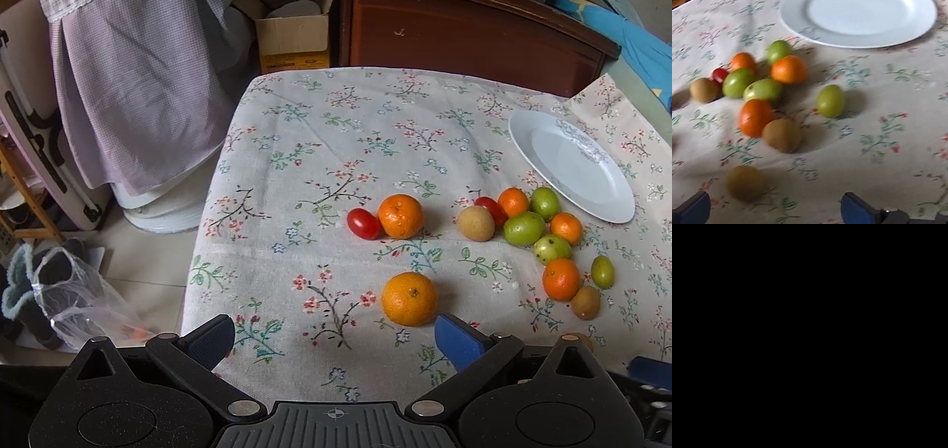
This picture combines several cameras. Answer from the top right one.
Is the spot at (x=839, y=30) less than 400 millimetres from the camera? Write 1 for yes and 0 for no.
1
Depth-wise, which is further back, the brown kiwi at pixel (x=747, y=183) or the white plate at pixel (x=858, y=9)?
The white plate is more distant.
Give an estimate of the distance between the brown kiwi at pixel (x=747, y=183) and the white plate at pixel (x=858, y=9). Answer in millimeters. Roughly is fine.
Just about 260 millimetres.
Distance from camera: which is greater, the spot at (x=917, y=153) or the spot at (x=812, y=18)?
I think the spot at (x=812, y=18).
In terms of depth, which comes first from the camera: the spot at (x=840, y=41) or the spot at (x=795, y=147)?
Going with the spot at (x=795, y=147).
